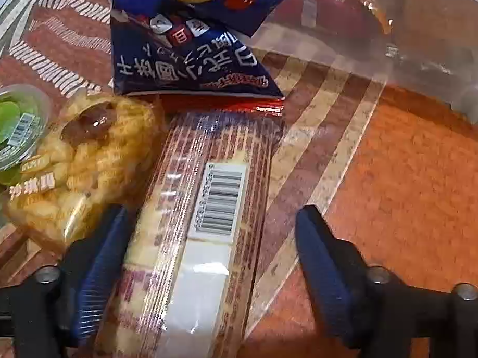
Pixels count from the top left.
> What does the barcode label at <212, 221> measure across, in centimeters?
about 1.5cm
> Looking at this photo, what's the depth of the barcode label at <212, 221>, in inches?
about 4.1in
